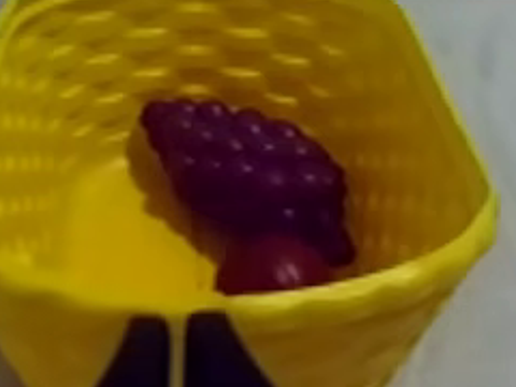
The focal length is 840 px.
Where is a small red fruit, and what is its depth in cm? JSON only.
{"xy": [269, 267], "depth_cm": 31.7}
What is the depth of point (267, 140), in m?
0.387
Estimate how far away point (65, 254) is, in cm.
38.4
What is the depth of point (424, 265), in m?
0.224
